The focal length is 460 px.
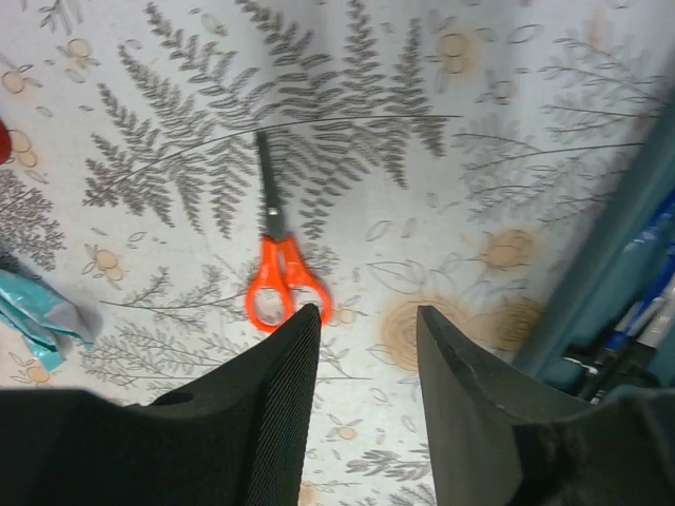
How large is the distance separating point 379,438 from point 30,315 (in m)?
0.184

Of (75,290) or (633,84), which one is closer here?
(633,84)

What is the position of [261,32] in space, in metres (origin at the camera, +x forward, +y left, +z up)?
(0.167, 0.027, 0.080)

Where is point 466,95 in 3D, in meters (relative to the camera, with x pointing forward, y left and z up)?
(0.164, -0.047, 0.058)

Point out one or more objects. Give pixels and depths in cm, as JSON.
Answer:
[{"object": "orange scissors", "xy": [278, 276], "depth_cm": 20.9}, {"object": "tray", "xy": [657, 190], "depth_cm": 16.6}, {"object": "teal packet", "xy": [8, 300], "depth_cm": 22.3}]

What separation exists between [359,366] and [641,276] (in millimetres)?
133

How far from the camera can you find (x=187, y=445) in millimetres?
47

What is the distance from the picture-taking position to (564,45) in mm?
152

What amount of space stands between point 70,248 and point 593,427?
0.235 metres

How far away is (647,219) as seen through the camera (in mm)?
171

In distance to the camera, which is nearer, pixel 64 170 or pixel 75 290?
pixel 64 170

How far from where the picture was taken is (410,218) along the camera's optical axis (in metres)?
0.188

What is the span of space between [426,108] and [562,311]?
97 millimetres

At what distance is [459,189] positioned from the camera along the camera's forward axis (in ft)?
0.589

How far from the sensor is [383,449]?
0.814 feet

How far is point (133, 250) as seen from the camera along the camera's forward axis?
0.216 metres

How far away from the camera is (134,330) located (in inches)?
9.33

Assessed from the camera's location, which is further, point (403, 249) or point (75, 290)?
point (75, 290)
